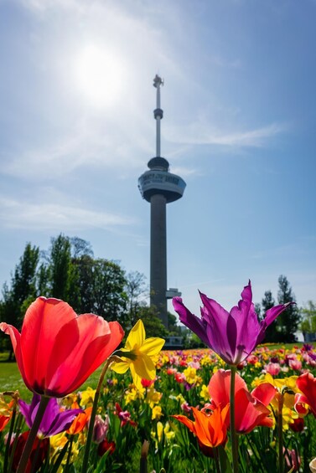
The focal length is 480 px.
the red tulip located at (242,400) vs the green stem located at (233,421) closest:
green stem
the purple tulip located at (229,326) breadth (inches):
3.4
